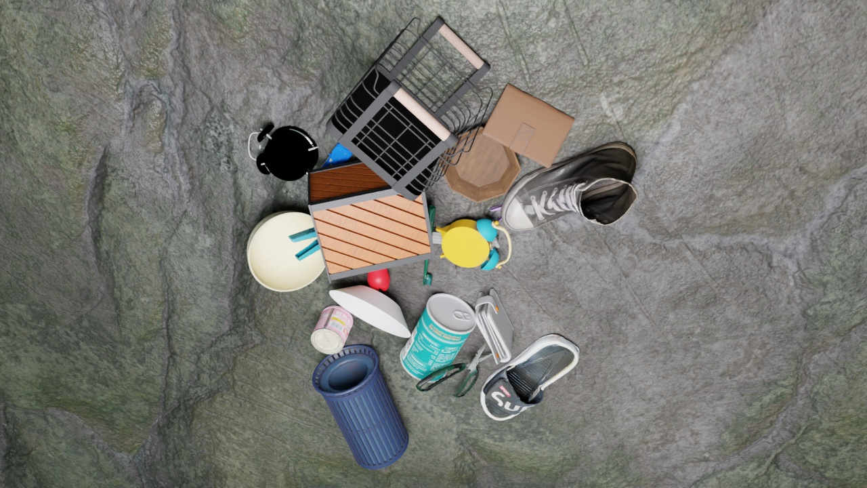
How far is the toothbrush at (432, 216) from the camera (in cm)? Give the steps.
Edges: (433, 204), (427, 285)
Actual size parallel to the image plane: about 14.4 cm
Apparent size = sqrt((433 - 427)^2 + (285 - 204)^2) = 81 px
Focal length: about 620 px
Distance = focal length * actual size / apparent size = 620 * 14.4 / 81 = 110.2 cm
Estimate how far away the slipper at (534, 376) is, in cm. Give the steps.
Edges: (484, 412), (575, 344)
Actual size parallel to the image plane: about 22.7 cm
Apparent size = sqrt((575 - 484)^2 + (412 - 344)^2) = 114 px
Distance = focal length * actual size / apparent size = 620 * 22.7 / 114 = 123.5 cm
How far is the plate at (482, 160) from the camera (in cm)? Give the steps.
Edges: (502, 144), (463, 195)
Actual size parallel to the image plane: about 10.5 cm
Apparent size = sqrt((502 - 463)^2 + (195 - 144)^2) = 64 px
Distance = focal length * actual size / apparent size = 620 * 10.5 / 64 = 101.7 cm
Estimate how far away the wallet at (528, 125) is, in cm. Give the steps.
Edges: (494, 108), (562, 144)
Actual size parallel to the image plane: about 12.0 cm
Apparent size = sqrt((562 - 494)^2 + (144 - 108)^2) = 77 px
Distance = focal length * actual size / apparent size = 620 * 12.0 / 77 = 96.6 cm
